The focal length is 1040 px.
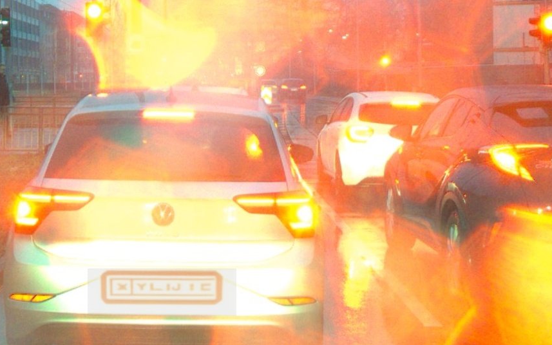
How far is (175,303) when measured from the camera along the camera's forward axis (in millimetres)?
5044

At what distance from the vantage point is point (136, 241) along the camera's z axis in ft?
16.9

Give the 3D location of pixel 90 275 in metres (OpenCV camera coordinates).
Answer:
(-0.90, 0.47, 5.06)

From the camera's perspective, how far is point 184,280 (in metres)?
5.11

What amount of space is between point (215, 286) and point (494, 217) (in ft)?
7.95

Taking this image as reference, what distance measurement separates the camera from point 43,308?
5090mm

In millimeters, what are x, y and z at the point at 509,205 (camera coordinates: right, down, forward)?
(1507, 199, 6806)

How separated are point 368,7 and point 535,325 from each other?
7.58 m

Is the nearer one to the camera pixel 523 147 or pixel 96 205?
pixel 96 205

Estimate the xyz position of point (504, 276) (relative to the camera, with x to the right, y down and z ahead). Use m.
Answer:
(1.48, 0.64, 6.89)

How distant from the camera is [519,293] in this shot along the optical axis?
22.5 ft

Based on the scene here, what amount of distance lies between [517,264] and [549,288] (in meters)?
0.23

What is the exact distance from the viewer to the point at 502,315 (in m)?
6.91

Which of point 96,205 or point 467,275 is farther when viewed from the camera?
point 467,275

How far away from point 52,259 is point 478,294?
3170 millimetres

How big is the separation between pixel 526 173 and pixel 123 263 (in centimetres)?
299

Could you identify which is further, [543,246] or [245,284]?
[543,246]

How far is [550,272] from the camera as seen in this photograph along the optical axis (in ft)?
22.1

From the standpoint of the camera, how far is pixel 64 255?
5.15 metres

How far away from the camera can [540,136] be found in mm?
6853

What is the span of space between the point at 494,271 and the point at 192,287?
2.49m
